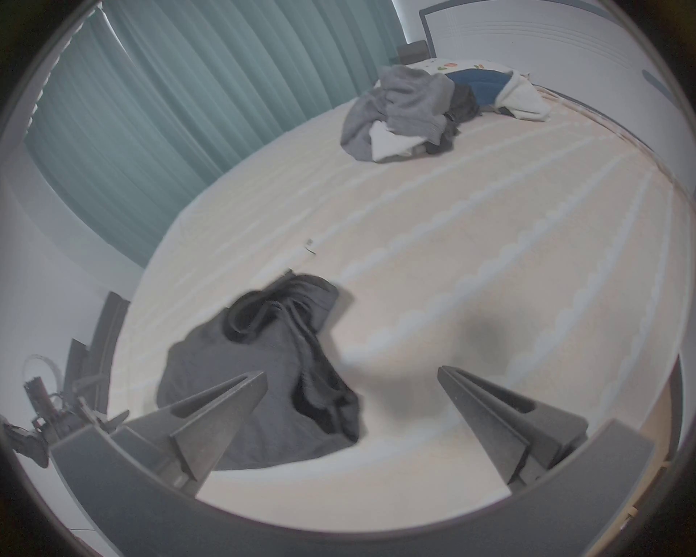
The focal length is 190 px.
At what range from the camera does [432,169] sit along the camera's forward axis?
236mm

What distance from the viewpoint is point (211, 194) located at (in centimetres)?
77.5

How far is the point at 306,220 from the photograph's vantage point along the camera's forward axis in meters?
0.274

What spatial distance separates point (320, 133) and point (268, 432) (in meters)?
0.766

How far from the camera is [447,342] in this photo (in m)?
0.128

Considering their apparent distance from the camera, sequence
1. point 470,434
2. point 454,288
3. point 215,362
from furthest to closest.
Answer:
point 215,362 > point 454,288 > point 470,434

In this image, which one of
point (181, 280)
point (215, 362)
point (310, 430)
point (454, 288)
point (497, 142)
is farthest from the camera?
point (181, 280)

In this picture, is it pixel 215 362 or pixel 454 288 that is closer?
pixel 454 288

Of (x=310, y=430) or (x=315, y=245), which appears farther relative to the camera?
(x=315, y=245)

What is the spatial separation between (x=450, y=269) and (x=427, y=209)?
0.276 feet

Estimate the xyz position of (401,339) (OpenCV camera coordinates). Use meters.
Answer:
(0.043, 0.048, 0.143)

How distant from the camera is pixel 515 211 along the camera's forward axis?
154mm

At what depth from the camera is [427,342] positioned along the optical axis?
0.134m

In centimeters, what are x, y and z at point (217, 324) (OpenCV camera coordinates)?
(-15.5, 5.4, 19.2)

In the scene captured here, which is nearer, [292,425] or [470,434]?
[470,434]

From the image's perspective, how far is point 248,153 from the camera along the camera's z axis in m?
1.154

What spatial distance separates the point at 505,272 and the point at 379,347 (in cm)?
12.8

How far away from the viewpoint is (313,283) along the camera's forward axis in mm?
179

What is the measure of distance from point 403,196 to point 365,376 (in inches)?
8.26

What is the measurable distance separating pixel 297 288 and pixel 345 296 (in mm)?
47

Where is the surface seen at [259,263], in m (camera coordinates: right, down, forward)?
(-0.131, -0.024, 0.264)

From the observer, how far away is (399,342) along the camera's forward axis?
5.60 inches

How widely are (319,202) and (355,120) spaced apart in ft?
0.665
